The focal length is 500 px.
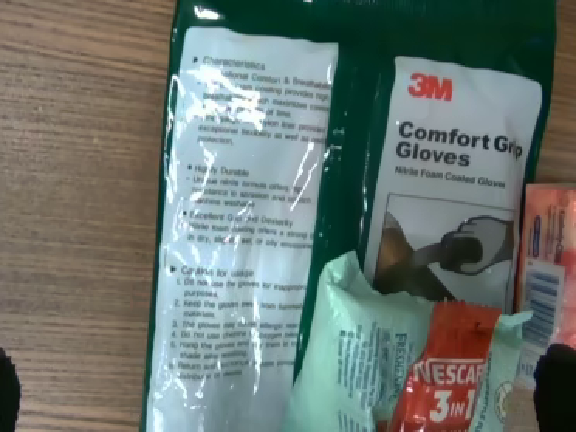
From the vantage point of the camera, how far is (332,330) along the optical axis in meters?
0.145

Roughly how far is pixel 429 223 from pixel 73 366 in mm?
134

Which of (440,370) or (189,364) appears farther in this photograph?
(189,364)

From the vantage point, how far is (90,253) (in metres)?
0.173

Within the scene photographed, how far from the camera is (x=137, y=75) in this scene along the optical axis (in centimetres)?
16.9

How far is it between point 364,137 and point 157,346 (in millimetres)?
98

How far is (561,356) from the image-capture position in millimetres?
92

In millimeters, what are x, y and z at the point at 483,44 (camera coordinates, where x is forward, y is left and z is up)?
(178, -70, 61)

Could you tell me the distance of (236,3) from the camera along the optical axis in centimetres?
16.5

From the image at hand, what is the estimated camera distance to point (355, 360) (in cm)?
14.0

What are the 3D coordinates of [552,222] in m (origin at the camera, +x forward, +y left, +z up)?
(0.170, -0.089, -0.002)

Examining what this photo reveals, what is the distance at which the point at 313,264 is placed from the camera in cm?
17.2

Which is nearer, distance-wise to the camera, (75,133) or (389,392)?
(389,392)

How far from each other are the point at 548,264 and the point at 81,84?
169 millimetres

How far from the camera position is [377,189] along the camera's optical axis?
173 mm

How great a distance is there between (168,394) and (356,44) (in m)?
0.132

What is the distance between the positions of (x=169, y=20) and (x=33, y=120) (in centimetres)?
5.7

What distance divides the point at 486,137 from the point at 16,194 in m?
0.163

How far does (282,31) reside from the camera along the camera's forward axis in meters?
0.164

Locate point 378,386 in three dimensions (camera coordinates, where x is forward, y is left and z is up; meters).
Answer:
(0.137, -0.024, -0.046)
